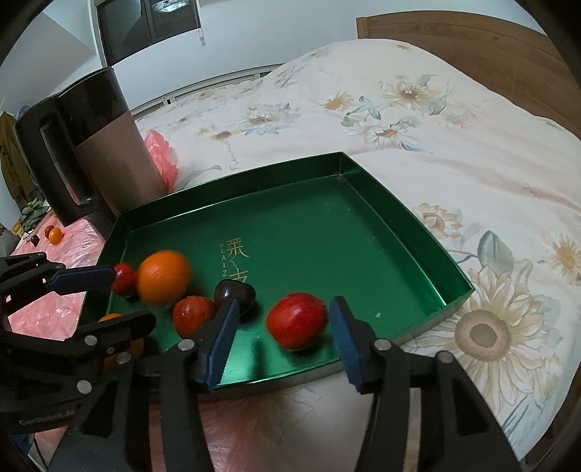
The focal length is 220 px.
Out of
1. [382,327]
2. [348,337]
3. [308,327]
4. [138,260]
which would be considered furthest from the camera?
[138,260]

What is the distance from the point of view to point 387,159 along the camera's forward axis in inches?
10.75

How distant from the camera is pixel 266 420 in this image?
102mm

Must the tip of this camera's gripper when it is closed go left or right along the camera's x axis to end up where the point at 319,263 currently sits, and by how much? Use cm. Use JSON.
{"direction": "right", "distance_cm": 2.8}

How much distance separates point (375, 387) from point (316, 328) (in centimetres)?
5.6

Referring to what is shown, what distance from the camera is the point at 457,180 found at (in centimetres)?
21.9

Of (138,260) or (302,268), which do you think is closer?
(302,268)

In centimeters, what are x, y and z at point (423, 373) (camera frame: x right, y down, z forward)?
(5.2, 4.9, 6.1)

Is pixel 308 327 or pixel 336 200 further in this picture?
pixel 336 200

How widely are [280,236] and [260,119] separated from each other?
387mm

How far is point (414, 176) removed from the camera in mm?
238

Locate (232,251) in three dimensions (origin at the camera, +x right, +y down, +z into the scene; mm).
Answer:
(-48, 7, 203)

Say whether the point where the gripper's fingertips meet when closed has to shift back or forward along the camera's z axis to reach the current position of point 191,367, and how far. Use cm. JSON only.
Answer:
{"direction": "back", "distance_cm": 6.3}

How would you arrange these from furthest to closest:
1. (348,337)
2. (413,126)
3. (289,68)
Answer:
(289,68)
(413,126)
(348,337)

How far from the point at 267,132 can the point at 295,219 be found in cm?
26.1

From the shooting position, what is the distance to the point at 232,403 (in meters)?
0.11

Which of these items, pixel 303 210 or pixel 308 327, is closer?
pixel 308 327

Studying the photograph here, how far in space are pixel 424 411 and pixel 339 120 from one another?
0.48m

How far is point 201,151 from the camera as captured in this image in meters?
0.38

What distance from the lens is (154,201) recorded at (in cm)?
23.9

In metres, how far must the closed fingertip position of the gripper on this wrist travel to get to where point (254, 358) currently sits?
0.04

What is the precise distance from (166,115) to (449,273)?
1.22m

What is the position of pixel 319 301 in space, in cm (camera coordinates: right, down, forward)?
(2.0, 3.3, 12.5)

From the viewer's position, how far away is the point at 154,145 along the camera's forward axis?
342mm

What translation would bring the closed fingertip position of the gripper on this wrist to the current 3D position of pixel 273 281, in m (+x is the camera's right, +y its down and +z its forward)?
(-0.010, -0.007, 0.045)

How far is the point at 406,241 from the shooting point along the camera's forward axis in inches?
6.91

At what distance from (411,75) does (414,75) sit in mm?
11
